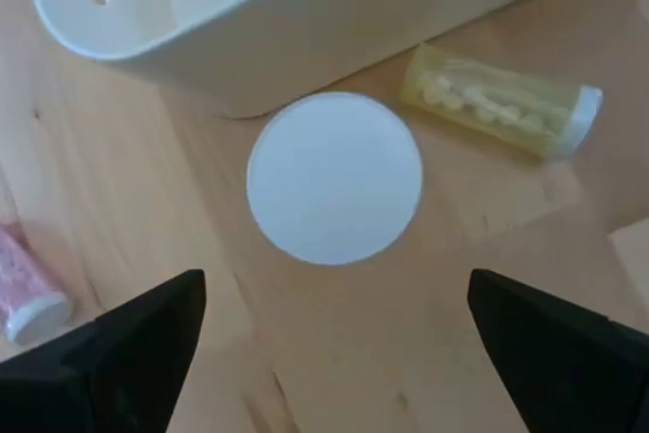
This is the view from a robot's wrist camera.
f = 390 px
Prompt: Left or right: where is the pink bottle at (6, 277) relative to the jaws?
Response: left

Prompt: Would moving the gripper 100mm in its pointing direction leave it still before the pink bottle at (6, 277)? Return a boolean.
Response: false

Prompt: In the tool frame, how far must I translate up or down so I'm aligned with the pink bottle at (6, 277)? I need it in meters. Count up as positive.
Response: -0.031

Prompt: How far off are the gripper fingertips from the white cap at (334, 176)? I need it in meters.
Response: 0.031

